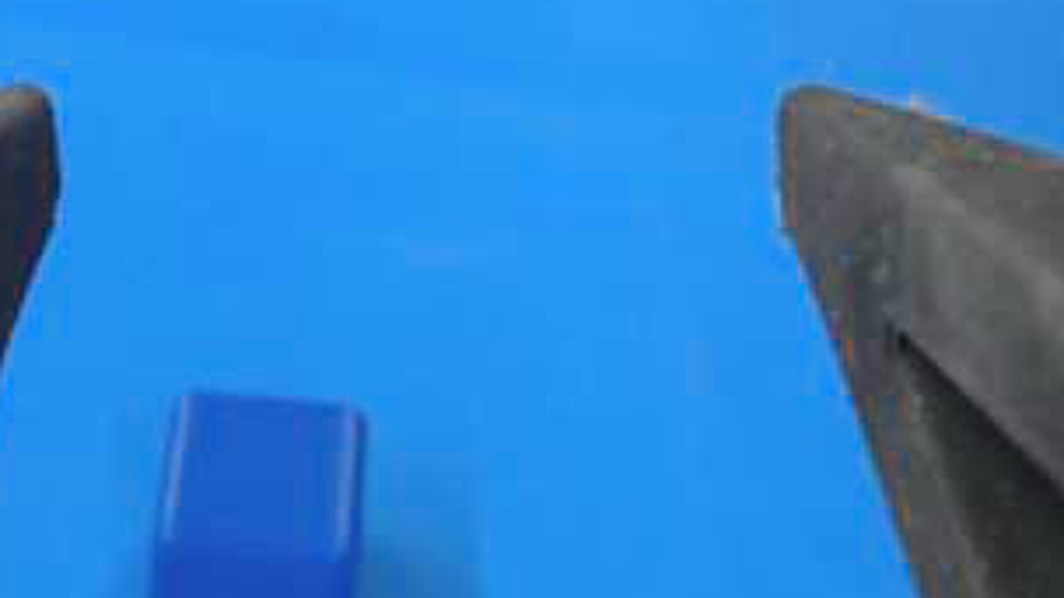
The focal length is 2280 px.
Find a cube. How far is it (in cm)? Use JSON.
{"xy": [260, 522], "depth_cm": 44.1}
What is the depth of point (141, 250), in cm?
54.7
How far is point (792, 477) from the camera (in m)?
0.522
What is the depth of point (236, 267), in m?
0.547
